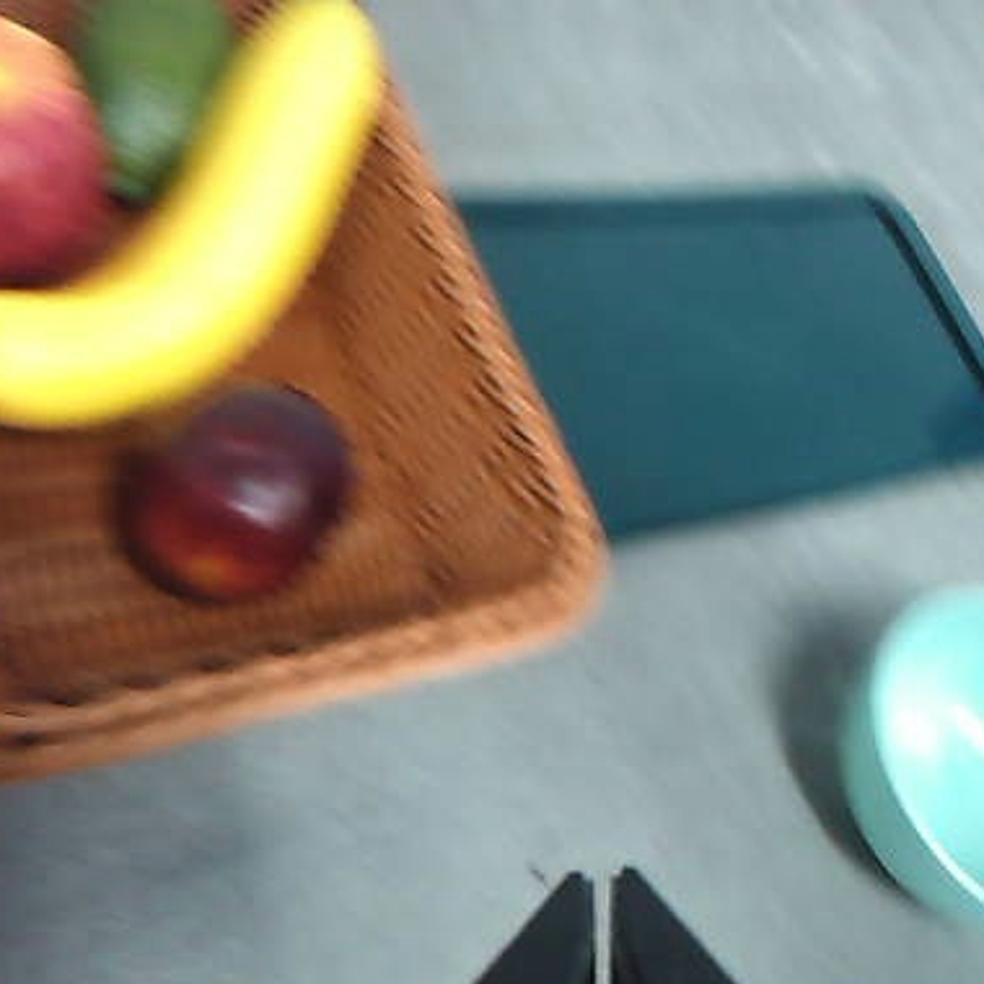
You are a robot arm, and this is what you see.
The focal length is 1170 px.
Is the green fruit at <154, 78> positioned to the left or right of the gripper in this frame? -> left
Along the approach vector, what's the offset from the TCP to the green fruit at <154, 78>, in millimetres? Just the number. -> 300
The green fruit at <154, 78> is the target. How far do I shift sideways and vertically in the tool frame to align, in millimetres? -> 142 left and 101 up
